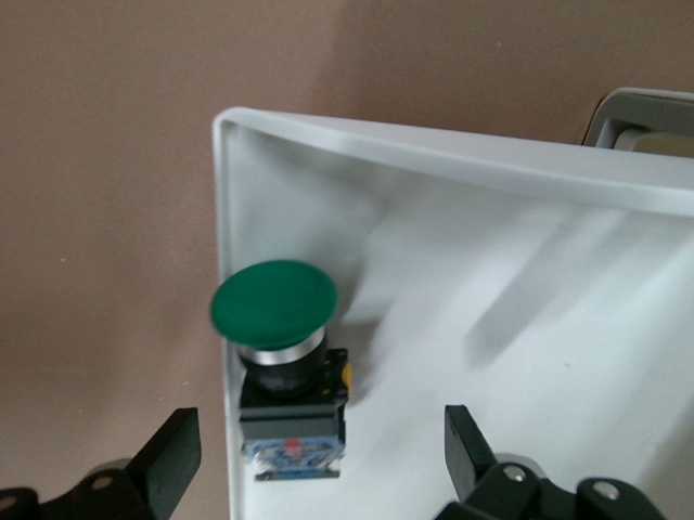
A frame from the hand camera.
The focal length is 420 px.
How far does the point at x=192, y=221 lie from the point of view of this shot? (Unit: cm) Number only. 22.7
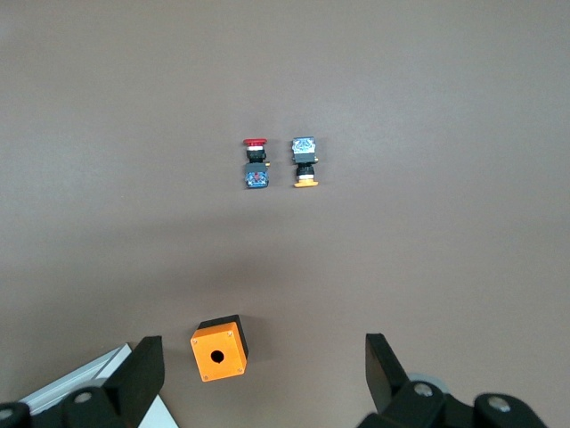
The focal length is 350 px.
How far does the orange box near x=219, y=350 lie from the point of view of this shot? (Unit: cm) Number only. 56.0
